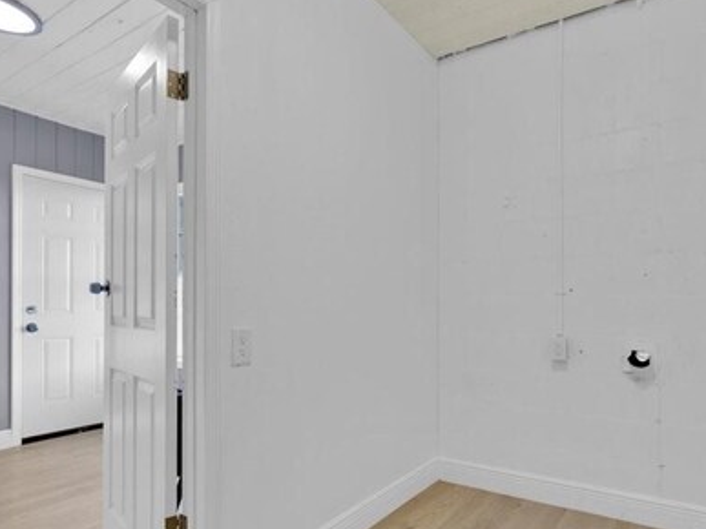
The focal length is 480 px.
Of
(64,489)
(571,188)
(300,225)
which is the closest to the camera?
(300,225)

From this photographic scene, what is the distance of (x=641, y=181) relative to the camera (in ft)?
6.90

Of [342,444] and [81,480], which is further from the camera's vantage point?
[81,480]

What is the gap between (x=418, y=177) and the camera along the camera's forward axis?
8.74 ft

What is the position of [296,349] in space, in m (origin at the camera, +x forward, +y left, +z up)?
(1.85, 0.20, -0.33)

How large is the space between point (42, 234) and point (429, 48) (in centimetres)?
330

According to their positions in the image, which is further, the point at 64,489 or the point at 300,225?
the point at 64,489

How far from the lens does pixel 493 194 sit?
259 centimetres

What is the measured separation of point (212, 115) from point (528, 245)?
1630mm

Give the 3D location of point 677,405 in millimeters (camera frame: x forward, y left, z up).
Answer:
(1932, -1474, -640)

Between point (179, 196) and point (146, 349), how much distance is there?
1.77 ft

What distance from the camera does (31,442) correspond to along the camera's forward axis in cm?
390

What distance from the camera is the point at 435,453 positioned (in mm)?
2653

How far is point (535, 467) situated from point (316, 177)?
181cm

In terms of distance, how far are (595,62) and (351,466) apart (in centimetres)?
225

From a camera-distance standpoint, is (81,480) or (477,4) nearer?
(477,4)

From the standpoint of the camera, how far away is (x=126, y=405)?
1.91 metres

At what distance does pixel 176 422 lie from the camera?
1.56 m

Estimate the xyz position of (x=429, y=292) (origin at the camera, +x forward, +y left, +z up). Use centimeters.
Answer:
(271, -46, -17)

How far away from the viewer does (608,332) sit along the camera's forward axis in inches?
84.2

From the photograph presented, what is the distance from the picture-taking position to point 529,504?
2.26 meters

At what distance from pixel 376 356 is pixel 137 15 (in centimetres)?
213

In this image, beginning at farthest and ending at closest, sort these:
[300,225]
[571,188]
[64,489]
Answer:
[64,489], [571,188], [300,225]
